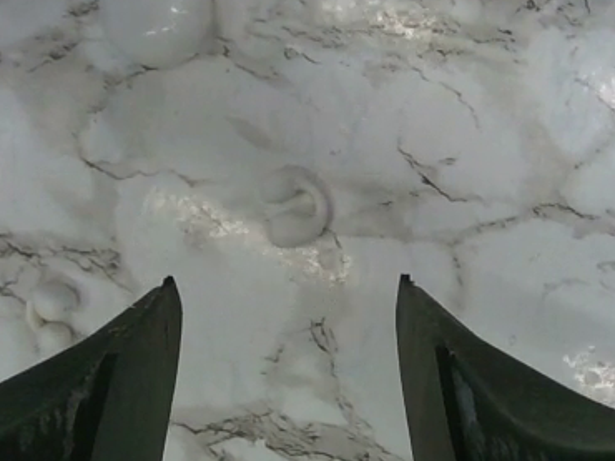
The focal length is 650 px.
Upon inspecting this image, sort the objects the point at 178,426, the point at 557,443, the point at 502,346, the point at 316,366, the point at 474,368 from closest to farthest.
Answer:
the point at 557,443
the point at 474,368
the point at 502,346
the point at 316,366
the point at 178,426

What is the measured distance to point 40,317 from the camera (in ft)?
0.888

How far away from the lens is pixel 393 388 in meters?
0.237

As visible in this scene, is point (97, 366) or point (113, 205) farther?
point (113, 205)

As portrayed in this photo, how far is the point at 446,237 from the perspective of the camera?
0.732 feet

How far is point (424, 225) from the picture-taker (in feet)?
0.736

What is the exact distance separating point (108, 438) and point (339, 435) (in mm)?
159

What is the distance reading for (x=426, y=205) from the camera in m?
0.223

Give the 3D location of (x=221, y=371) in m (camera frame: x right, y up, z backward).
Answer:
(-0.033, -0.055, -0.256)

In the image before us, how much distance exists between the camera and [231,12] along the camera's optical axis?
0.232 meters

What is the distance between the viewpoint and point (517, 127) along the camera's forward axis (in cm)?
21.1

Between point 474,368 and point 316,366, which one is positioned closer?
point 474,368

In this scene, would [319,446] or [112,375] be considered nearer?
[112,375]

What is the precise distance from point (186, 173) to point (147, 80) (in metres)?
0.038

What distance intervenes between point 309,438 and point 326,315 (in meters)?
0.049

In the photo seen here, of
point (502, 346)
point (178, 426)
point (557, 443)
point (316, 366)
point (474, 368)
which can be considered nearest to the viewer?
point (557, 443)

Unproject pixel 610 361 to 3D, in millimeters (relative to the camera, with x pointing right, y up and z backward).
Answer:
(100, -43, -215)

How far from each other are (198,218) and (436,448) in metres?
0.159

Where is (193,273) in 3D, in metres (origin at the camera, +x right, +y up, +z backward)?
(-0.044, -0.017, -0.252)

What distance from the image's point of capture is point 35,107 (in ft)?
0.854

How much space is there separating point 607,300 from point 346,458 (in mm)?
110

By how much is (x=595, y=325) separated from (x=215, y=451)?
152 mm

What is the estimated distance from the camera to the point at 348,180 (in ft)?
0.753
